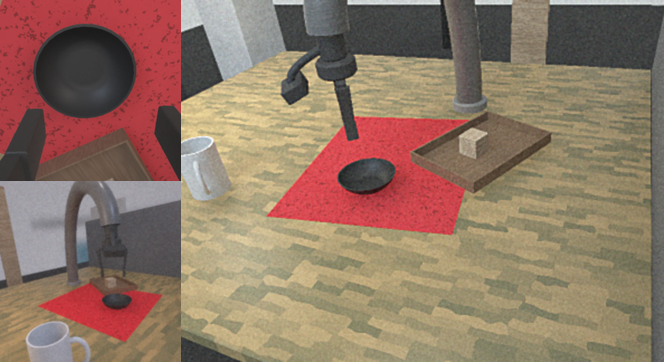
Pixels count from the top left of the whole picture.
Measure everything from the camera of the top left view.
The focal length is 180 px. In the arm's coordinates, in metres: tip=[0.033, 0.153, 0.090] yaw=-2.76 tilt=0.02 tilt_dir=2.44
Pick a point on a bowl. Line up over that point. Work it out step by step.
Bowl: pixel (84, 71)
Where the gripper would land: (90, 57)
Offset right in the picture ≈ -0.007 m
Offset up in the picture ≈ -0.018 m
Picture right, in the arm's axes = (cos(yaw), sin(yaw)) = (cos(-2.76), sin(-2.76)) = (-0.928, -0.372)
Picture up, in the arm's axes = (-sin(yaw), cos(yaw)) = (0.372, -0.928)
Move = offset right * picture right + offset up * picture up = -0.007 * (-0.928, -0.372) + (-0.018) * (0.372, -0.928) = (0.000, 0.019) m
Target = tip + move = (0.033, 0.153) + (0.000, 0.019) = (0.033, 0.172) m
Length of the move = sqrt(0.000^2 + 0.019^2) = 0.019 m
Lined up already (within 0.02 m)? 0.019 < 0.02, so yes
